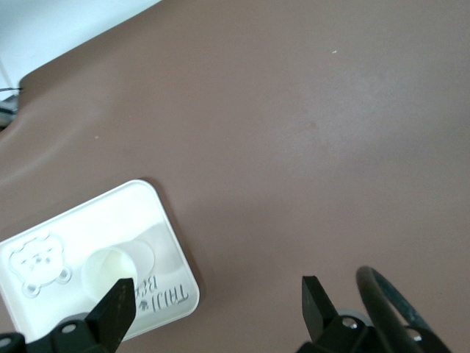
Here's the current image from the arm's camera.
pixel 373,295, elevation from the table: 31.2 cm
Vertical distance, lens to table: 42.1 cm
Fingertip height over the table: 26.1 cm
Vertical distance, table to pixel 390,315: 32.1 cm
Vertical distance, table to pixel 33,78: 0.0 cm
